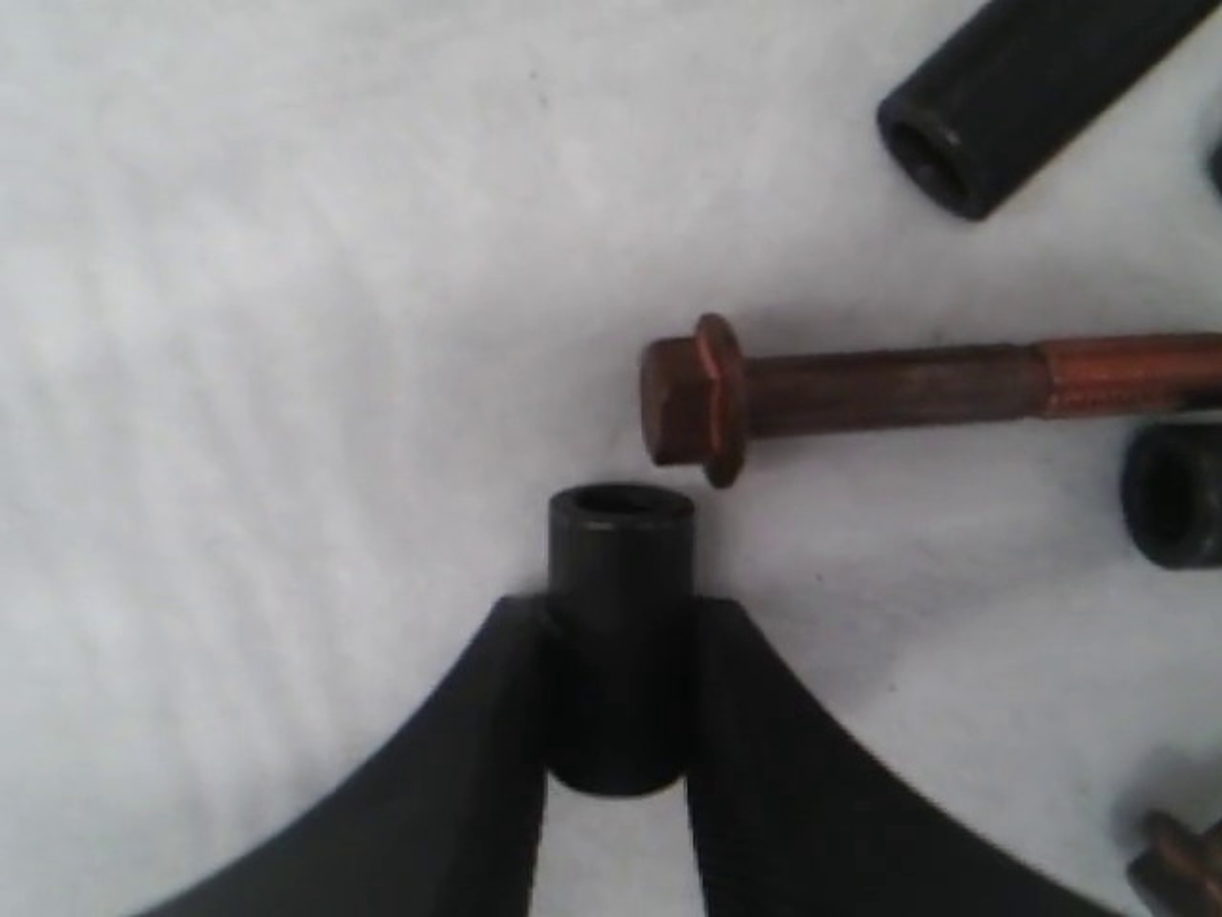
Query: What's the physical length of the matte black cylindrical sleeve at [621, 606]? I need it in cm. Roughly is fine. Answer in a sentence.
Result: My estimate is 3 cm.
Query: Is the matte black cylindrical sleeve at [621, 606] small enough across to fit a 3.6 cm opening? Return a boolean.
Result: true
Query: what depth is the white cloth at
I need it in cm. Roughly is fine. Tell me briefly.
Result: Somewhere near 11 cm.
